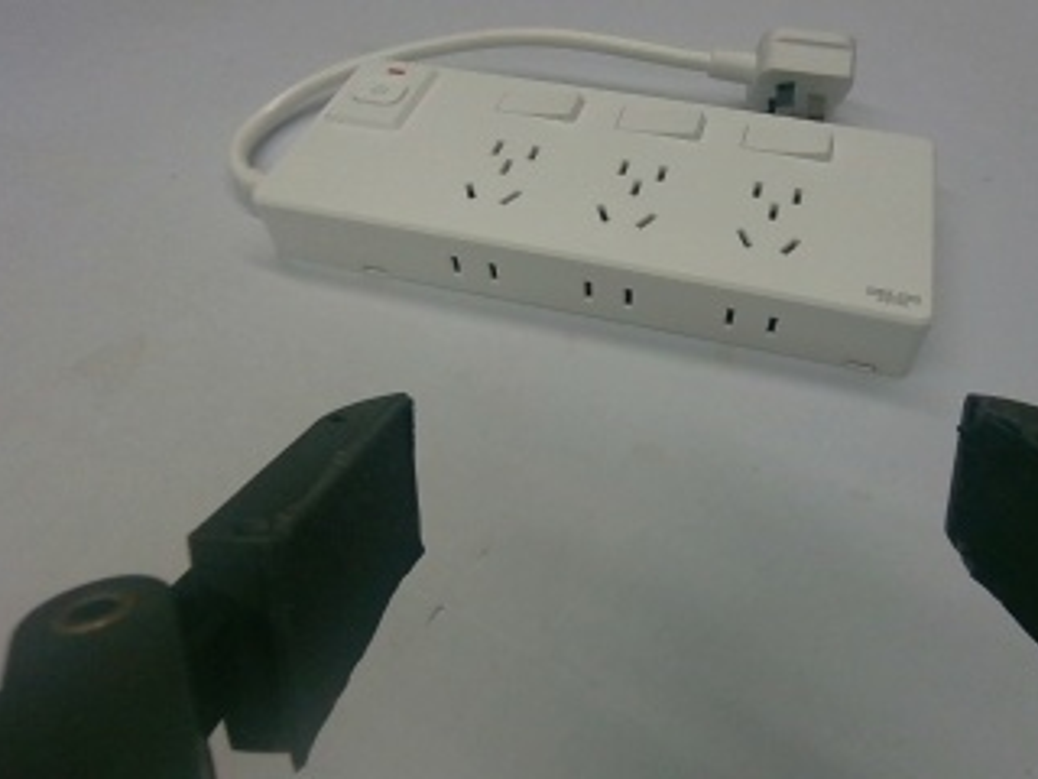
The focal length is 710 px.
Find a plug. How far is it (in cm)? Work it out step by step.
Position in the image: (802, 69)
Opposite edges: (758, 66), (851, 80)
Size in pixels = sqrt((851 - 758)**2 + (80 - 66)**2) = 94 px
True size ~ 3.5 cm
Distance = focal length * true size / size in pixels = 710 * 3.5 / 94 = 26.4 cm
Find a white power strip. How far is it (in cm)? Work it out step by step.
Position in the image: (728, 225)
Opposite edges: (287, 153), (933, 261)
Size in pixels = sqrt((933 - 287)**2 + (261 - 153)**2) = 655 px
True size ~ 21.1 cm
Distance = focal length * true size / size in pixels = 710 * 21.1 / 655 = 22.9 cm
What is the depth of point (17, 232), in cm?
25.2
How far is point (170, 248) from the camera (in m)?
0.247
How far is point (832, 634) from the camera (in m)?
0.169
